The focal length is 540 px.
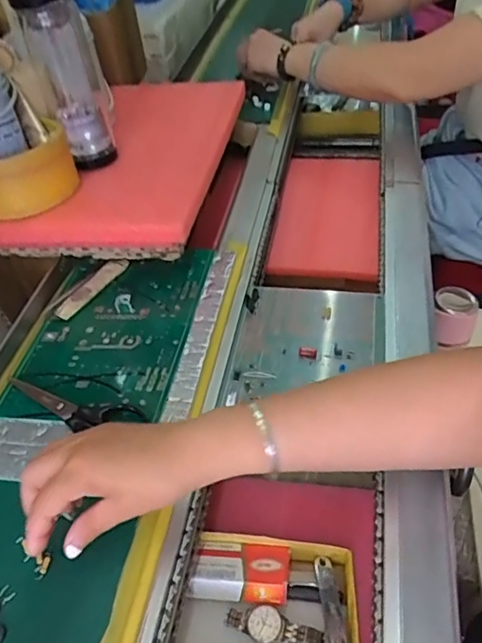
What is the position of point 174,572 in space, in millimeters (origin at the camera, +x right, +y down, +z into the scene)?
(-48, 181, 378)

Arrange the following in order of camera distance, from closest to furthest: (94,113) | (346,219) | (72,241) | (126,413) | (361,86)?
(126,413), (72,241), (94,113), (361,86), (346,219)

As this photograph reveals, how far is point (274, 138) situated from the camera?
32.60 inches

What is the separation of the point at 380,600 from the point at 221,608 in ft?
0.446

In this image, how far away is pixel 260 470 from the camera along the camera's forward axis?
0.351 metres

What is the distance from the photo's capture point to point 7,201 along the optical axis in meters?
0.589

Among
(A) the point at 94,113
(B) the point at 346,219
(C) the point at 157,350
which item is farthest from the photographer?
(B) the point at 346,219

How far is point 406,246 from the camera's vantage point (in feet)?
1.996

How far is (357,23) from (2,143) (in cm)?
66.4

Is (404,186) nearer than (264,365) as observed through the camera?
No

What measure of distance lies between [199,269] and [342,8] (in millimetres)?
624

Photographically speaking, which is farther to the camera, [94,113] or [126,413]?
[94,113]

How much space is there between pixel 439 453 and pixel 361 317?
8.58 inches

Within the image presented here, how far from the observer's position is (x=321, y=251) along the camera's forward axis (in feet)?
3.039

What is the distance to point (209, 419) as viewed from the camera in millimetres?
363

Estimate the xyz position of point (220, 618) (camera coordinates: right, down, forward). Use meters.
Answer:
(-0.017, 0.237, 0.417)

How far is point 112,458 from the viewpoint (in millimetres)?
336

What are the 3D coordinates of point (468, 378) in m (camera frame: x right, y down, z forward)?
(0.146, 0.036, 0.341)

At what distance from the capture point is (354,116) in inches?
41.79

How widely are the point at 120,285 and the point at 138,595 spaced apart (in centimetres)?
33.6

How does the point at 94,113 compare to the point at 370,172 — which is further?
the point at 370,172

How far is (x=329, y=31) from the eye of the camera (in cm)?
96.2

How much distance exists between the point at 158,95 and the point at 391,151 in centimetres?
33.6
